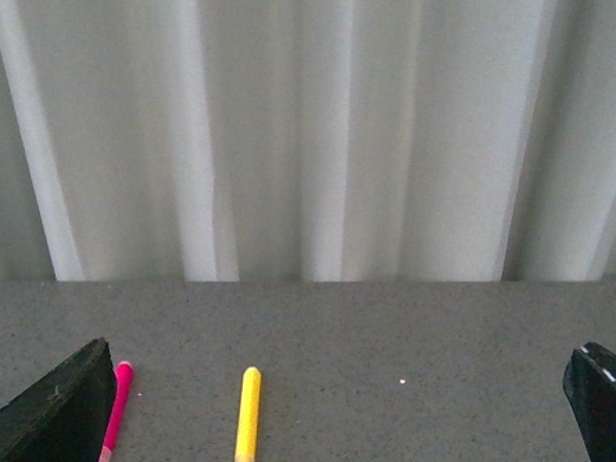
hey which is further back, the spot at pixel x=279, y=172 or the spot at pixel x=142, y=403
the spot at pixel x=279, y=172
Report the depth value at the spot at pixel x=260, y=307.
about 60.9 centimetres
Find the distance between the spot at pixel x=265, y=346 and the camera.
about 55.0 centimetres
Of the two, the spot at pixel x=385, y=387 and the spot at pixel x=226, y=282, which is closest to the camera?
the spot at pixel x=385, y=387
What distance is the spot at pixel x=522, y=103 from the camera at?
about 54.1 centimetres
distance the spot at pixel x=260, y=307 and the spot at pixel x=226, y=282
about 6.7 centimetres
